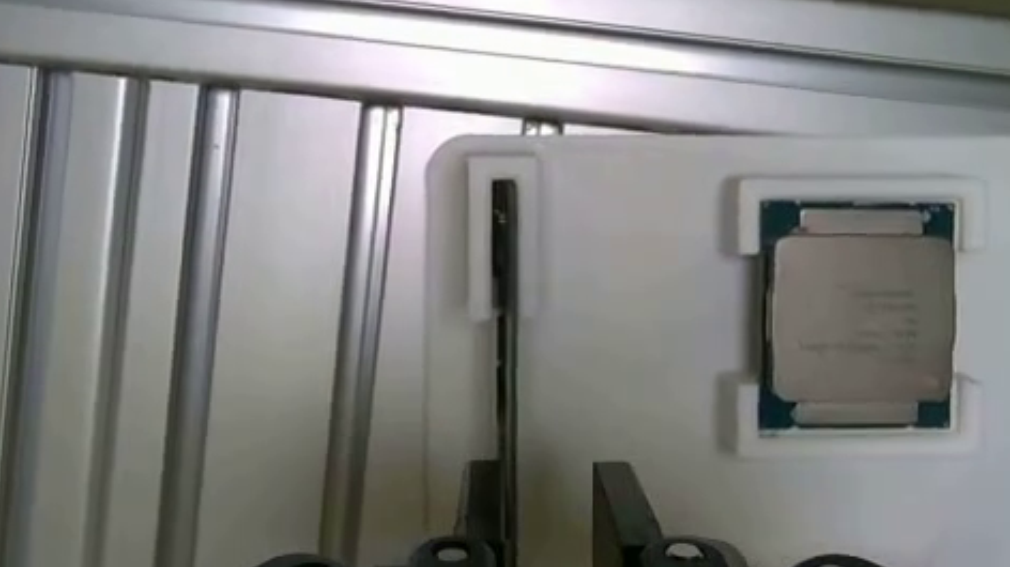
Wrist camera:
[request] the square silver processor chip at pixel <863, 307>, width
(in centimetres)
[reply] Around 4.2 centimetres, I'd say.
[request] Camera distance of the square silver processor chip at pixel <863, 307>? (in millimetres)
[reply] I'd say 189 millimetres.
